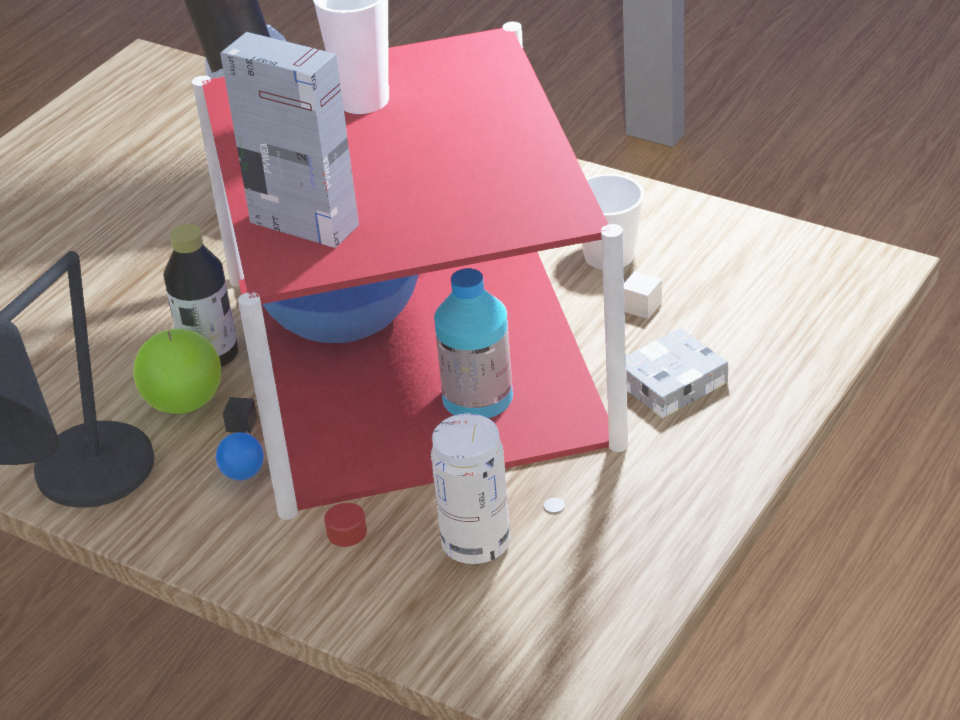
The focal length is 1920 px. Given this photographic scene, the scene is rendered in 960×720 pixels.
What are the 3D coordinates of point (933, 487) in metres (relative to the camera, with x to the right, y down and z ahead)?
(0.675, 0.190, 2.858)

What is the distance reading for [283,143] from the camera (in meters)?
1.596

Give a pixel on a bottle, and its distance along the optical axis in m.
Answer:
(199, 292), 1.855 m

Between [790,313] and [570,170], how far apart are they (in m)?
0.337

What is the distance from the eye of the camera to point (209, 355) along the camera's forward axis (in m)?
1.837

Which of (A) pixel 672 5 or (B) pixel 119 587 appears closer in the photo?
(B) pixel 119 587

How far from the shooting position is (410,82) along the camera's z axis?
1.844 metres

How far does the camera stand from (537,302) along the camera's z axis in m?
1.952

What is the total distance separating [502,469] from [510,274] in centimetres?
40.5

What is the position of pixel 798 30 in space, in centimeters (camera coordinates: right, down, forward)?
(65.0, -67.2, 391.9)

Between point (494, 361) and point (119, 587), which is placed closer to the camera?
point (494, 361)

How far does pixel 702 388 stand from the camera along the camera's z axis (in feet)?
5.989

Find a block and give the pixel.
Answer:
(642,294)

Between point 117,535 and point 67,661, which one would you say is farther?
point 67,661

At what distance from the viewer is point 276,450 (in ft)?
5.536

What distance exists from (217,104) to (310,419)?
31.4 centimetres

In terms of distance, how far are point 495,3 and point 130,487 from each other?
2.507m

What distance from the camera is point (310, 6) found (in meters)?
4.140

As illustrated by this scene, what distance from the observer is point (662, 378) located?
181.6 centimetres
